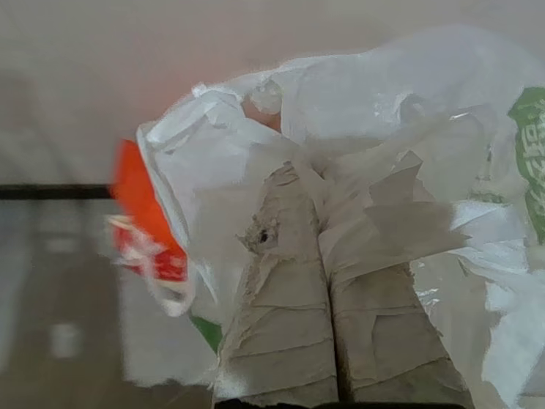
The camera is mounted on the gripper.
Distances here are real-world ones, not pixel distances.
<question>How much is the distance from point (x=320, y=42) to point (x=17, y=216)?</question>
<answer>74.0 centimetres</answer>
<question>Between point (x=75, y=339) and point (x=10, y=119), how far is it?</question>
<answer>39.6 centimetres</answer>
<question>Distance between point (x=82, y=248) and point (x=42, y=399) please</question>
<answer>27.7 centimetres</answer>
<question>For this image, determine the depth of point (x=42, y=399).</question>
<answer>81.4 centimetres</answer>
<question>Point (x=320, y=42) — depth?</question>
<answer>58.9 centimetres</answer>
<question>Estimate how far from the lens point (x=241, y=7) is.</question>
<answer>54.6 centimetres</answer>
